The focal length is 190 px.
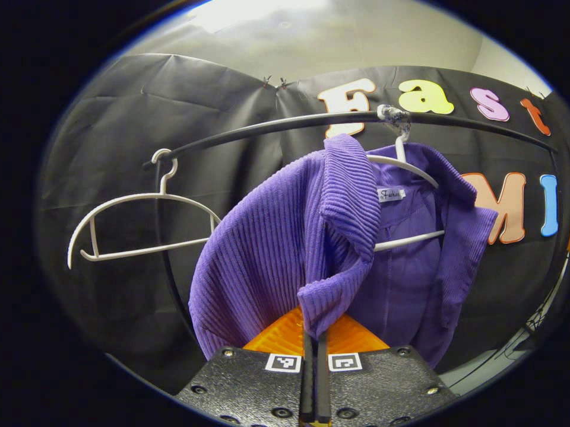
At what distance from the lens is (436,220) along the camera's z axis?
182 millimetres

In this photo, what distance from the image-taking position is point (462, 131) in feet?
1.233

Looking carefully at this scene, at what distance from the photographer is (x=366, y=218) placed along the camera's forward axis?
9.5cm

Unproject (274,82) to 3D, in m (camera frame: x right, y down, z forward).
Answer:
(-0.110, -0.910, 0.903)

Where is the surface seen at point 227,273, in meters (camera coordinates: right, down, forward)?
(-0.036, 0.040, 0.107)

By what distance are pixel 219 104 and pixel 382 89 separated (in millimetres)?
658

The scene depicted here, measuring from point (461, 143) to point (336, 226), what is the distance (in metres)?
0.677

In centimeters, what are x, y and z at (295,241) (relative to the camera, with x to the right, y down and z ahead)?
(0.6, 1.9, 11.4)

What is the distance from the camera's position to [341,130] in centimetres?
64.9

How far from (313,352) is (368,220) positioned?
87 millimetres

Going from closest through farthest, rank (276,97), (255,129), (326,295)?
(326,295) → (255,129) → (276,97)

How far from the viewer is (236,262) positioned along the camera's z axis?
107 millimetres

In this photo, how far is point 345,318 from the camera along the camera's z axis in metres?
0.098

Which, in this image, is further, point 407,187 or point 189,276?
point 189,276

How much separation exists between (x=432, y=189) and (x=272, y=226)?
0.198 m

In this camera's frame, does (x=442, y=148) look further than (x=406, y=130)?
Yes

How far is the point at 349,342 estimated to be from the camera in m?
0.075

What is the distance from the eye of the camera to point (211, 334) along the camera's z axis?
0.318 feet

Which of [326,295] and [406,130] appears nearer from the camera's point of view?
[326,295]

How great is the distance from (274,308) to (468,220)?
8.58 inches

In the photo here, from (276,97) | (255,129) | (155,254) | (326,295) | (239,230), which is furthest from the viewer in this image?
(276,97)

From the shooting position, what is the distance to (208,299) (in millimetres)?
102

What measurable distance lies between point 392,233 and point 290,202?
0.134 meters
